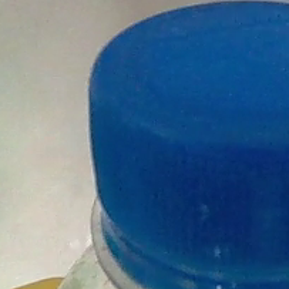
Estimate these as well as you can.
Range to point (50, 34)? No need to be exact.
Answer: About 10 centimeters.
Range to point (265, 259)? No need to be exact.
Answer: About 6 centimeters.
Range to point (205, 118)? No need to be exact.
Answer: About 6 centimeters.
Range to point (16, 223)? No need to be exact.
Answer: About 14 centimeters.
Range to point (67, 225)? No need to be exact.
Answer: About 14 centimeters.
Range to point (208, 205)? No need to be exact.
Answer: About 6 centimeters.
